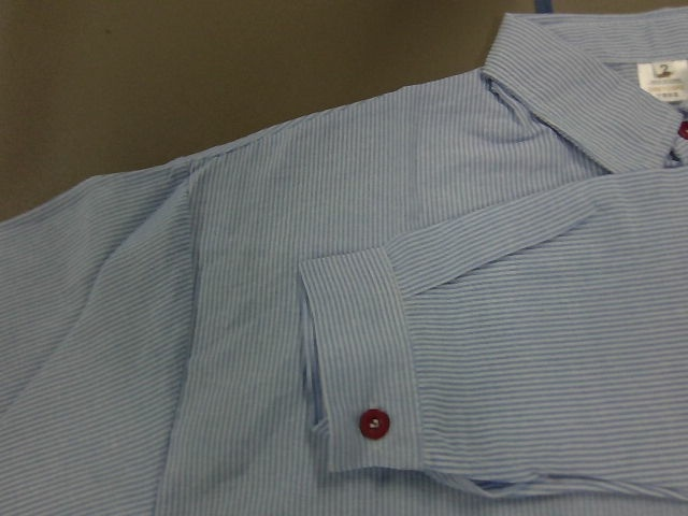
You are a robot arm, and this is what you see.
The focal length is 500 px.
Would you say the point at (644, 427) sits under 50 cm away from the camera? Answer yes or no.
Yes
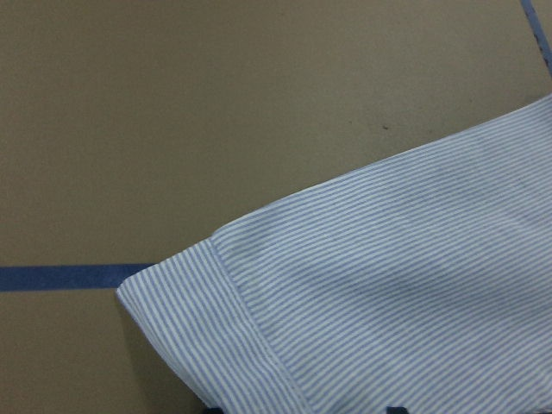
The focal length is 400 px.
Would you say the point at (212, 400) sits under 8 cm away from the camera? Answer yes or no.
No
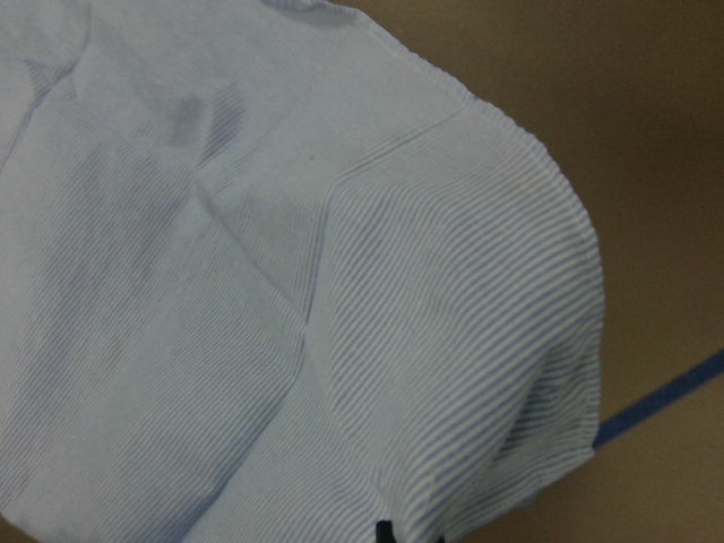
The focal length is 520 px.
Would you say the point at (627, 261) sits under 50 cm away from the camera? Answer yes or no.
Yes
